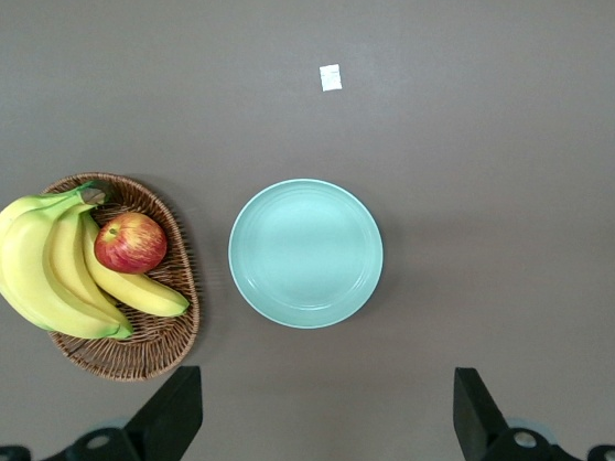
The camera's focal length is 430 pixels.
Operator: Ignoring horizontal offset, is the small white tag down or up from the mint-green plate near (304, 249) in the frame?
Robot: Up.
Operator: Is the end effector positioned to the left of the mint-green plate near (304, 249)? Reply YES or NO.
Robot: NO.
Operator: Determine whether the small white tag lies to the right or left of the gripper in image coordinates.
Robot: Left.
